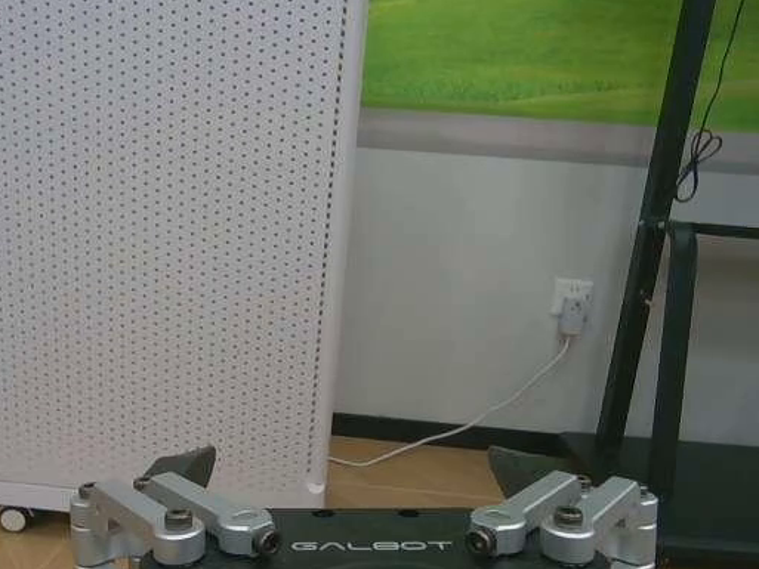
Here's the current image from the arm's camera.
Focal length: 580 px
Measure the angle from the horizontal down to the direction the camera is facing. roughly 9°
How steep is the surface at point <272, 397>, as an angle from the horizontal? roughly 90°
